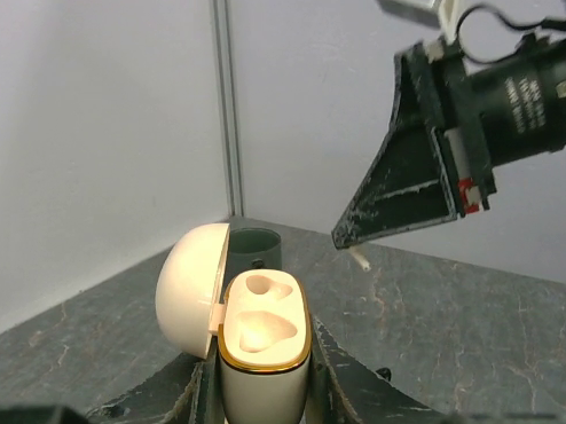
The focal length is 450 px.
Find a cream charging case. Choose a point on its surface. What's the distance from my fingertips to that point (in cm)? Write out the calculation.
Where the fingertips would meet: at (268, 327), depth ~ 14.9 cm
Cream charging case: at (260, 323), depth ~ 11.3 cm
Ahead = object depth - fingertip depth = 11.3 - 14.9 = -3.6 cm
Right of the fingertips ~ -0.2 cm
Down from the fingertips ~ -0.5 cm
Distance = sqrt(ahead**2 + right**2 + down**2) = sqrt((-3.6)**2 + (-0.2)**2 + (-0.5)**2) = 3.6 cm
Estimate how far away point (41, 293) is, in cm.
67.7
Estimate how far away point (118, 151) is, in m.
0.735
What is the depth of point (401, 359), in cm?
52.2
